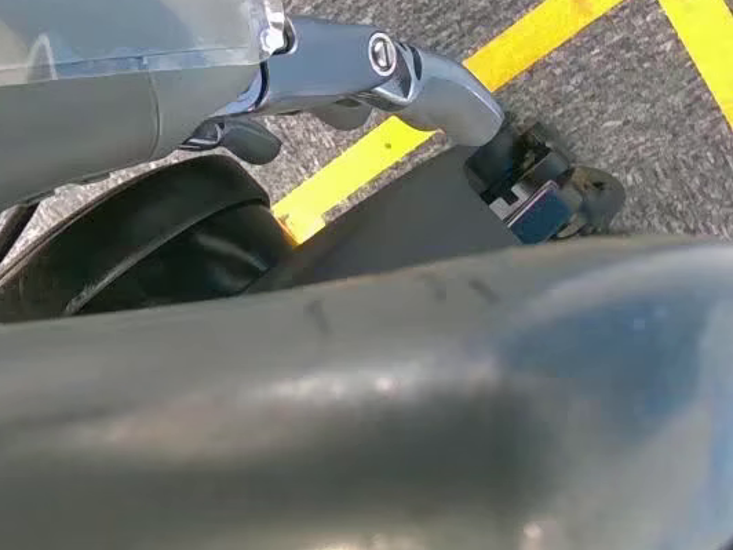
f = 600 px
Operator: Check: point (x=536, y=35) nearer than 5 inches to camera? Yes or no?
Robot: No.
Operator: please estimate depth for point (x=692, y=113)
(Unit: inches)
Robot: 12.1
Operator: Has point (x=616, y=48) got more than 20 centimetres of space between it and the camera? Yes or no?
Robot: Yes.
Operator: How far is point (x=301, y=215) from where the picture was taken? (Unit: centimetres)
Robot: 38.6
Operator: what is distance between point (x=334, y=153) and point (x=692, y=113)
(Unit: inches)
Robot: 7.8
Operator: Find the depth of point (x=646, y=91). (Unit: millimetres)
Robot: 311
